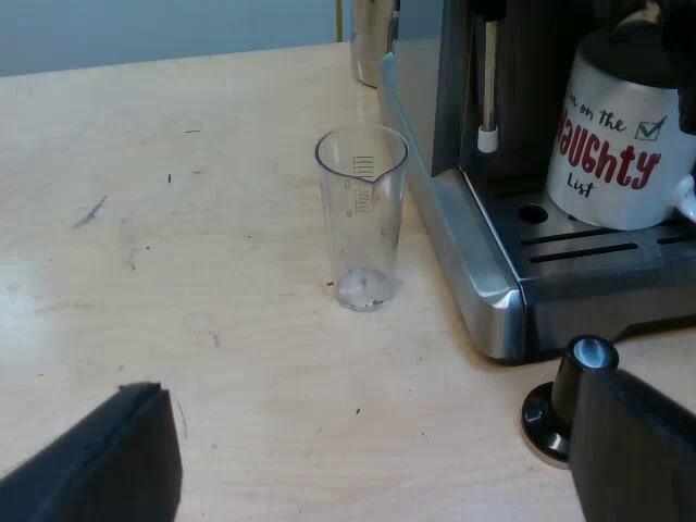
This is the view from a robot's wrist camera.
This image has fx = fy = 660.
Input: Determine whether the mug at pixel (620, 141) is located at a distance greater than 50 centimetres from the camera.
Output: no
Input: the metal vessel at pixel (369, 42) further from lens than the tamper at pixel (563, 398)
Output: yes
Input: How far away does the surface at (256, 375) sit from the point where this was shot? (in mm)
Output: approx. 401 millimetres
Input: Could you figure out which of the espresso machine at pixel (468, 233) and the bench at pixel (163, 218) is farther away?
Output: the bench
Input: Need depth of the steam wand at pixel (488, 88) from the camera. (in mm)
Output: approx. 396 millimetres
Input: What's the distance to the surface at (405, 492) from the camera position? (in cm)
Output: approx. 34.5 centimetres
